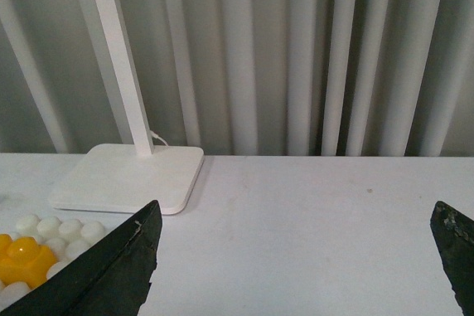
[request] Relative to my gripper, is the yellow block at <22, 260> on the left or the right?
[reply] Left
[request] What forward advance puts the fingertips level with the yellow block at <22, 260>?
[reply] 156 millimeters
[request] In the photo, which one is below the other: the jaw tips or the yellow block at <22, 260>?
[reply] The yellow block at <22, 260>
